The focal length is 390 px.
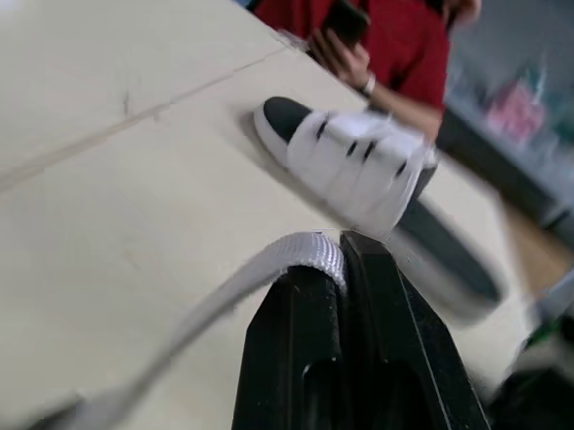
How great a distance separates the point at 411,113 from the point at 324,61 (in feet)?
0.854

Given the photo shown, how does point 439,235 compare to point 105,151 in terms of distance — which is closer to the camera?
point 105,151

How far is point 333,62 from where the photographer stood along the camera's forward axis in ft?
2.450

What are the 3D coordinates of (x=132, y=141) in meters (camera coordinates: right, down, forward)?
(-0.098, -0.047, 0.247)

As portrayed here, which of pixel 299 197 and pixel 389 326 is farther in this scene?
pixel 299 197

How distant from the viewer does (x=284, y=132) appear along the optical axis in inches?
12.51

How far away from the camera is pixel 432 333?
6.5 centimetres

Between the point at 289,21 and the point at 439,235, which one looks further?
the point at 289,21

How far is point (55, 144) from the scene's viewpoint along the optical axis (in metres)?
0.214

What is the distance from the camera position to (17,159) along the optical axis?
194 millimetres

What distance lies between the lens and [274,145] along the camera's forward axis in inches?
12.45

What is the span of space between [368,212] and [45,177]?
214 mm

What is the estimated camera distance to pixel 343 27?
70.4 cm

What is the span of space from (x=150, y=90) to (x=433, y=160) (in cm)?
23.2

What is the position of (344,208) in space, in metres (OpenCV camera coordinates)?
(0.045, -0.005, 0.308)

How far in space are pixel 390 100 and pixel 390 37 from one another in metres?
0.158

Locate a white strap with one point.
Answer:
(293,249)

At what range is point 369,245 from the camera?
0.079 m
